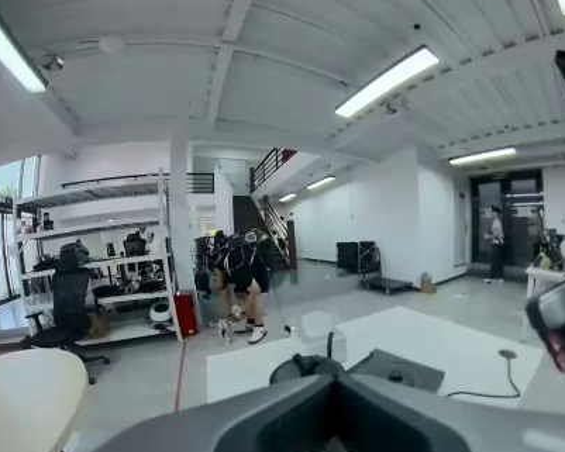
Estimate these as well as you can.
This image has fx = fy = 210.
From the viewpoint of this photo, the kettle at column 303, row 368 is 22.6 cm away.
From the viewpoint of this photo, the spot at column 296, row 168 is 488.5 cm away.
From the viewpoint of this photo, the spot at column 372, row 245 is 414.3 cm away.
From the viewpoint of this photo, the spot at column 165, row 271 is 225.2 cm away.
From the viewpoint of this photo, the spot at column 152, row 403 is 117.6 cm away.
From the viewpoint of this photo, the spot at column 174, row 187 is 283.1 cm away.
